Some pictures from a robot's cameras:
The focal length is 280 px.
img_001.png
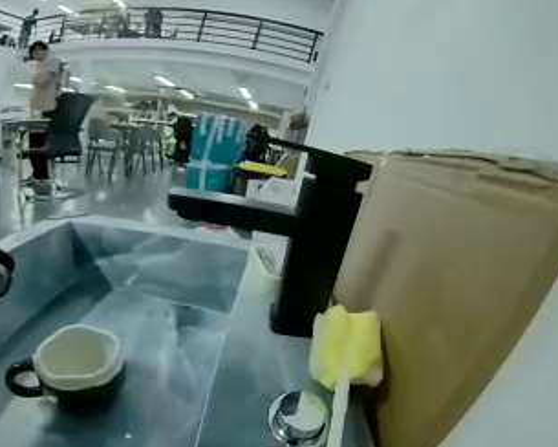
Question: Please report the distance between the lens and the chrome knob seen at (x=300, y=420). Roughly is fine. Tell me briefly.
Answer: The chrome knob seen at (x=300, y=420) sits about 6 in away.

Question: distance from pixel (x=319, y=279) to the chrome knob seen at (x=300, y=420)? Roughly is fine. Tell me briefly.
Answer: Roughly 5 in in a straight line.

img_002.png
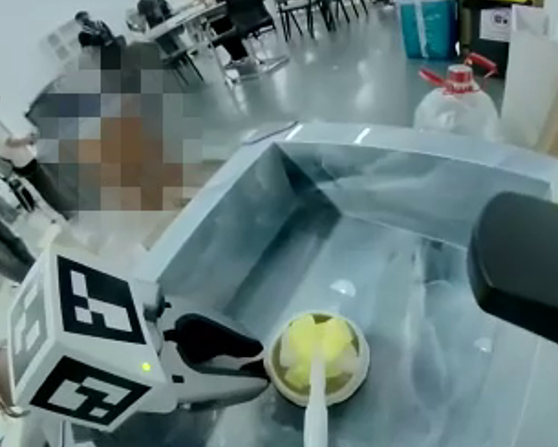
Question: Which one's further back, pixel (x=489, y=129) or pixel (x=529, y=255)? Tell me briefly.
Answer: Pixel (x=489, y=129) is further.

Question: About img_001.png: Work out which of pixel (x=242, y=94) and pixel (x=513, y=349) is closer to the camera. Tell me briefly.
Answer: Pixel (x=513, y=349) is closer to the camera.

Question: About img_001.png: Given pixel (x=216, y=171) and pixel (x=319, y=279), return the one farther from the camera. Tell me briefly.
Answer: That would be pixel (x=216, y=171).

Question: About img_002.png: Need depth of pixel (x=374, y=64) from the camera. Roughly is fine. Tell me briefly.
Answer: That's 94 in.

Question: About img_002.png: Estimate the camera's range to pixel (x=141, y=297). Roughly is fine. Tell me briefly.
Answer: Pixel (x=141, y=297) sits about 7 in away.

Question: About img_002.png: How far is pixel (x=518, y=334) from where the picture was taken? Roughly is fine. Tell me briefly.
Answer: Its depth is about 7 in.

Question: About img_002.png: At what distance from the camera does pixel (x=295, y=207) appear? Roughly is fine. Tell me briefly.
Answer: 18 in, roughly.

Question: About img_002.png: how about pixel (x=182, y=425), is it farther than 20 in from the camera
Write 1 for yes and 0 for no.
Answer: 0

